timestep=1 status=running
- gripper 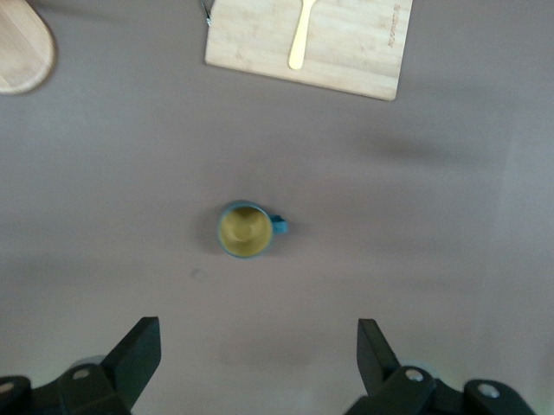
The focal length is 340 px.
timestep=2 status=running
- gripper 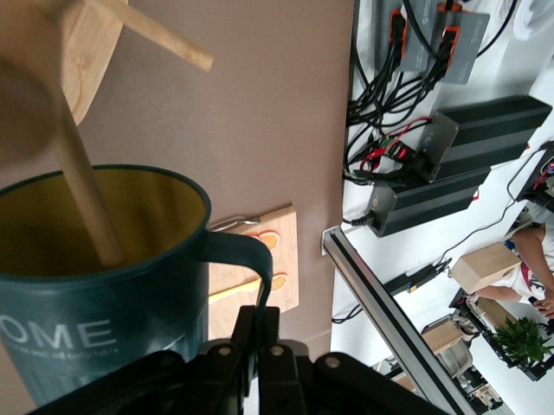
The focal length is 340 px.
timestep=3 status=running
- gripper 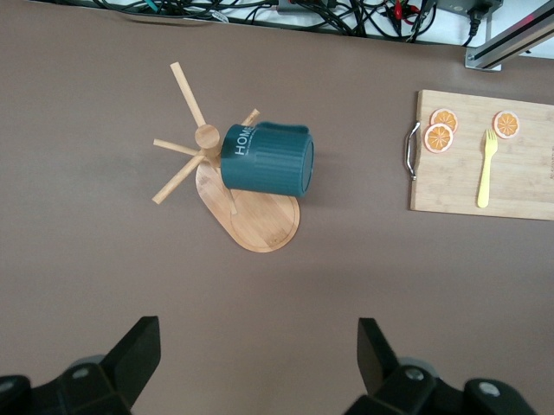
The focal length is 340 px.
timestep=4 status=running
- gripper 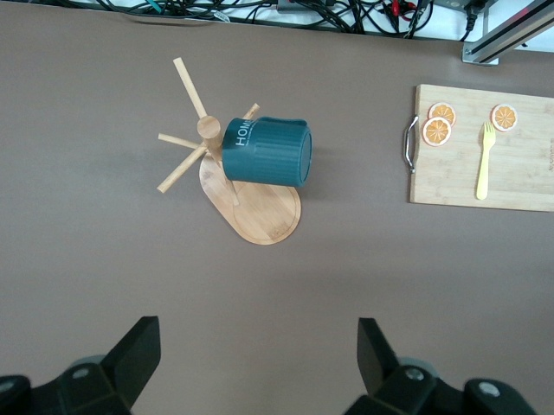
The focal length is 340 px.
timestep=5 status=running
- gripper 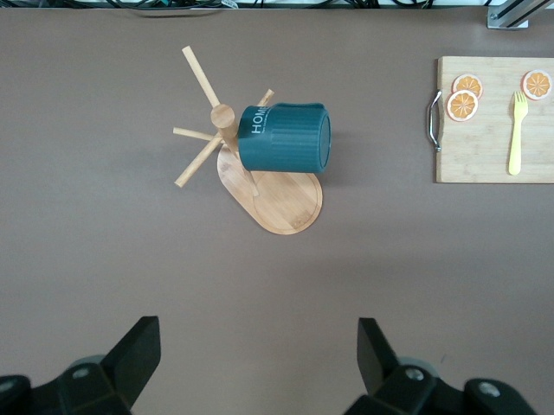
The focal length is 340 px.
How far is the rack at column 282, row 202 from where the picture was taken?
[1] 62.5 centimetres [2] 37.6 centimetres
1
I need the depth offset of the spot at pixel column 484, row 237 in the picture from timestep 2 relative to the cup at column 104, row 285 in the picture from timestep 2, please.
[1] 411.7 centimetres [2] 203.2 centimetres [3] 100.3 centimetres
3
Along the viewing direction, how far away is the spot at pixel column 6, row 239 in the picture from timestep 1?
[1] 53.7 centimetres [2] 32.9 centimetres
1
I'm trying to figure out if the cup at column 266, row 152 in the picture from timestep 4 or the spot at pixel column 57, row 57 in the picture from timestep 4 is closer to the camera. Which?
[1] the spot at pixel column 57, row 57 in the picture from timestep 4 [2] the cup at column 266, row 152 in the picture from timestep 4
2
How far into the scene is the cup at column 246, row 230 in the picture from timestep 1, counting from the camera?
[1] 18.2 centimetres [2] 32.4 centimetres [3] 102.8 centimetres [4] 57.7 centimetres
4
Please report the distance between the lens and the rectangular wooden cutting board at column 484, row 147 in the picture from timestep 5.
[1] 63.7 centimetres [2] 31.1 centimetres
1
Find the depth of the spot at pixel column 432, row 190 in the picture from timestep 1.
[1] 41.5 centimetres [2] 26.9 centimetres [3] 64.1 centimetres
3
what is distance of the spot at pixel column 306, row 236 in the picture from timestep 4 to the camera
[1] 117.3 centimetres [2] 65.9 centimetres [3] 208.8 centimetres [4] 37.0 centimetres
2
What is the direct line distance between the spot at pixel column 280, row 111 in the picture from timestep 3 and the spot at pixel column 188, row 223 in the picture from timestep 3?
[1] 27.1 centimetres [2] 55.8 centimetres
1
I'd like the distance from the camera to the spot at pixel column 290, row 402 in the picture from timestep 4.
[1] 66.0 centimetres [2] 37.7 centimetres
1
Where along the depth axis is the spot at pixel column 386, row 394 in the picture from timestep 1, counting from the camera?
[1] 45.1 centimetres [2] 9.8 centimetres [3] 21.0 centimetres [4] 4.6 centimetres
2
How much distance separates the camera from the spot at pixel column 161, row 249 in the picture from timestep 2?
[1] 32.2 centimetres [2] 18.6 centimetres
2
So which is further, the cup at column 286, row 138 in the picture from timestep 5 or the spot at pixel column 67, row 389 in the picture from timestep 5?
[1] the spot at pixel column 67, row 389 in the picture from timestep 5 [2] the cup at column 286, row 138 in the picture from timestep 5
2
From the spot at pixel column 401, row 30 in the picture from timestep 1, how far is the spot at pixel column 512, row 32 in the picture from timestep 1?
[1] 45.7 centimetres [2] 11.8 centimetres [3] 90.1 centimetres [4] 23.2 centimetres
4
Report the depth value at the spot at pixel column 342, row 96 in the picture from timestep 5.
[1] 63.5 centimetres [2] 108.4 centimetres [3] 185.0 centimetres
1
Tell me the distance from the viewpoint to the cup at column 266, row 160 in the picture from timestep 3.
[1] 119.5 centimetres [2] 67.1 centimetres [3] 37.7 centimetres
3
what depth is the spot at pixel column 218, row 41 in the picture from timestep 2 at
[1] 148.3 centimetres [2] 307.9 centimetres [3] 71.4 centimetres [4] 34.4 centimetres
4
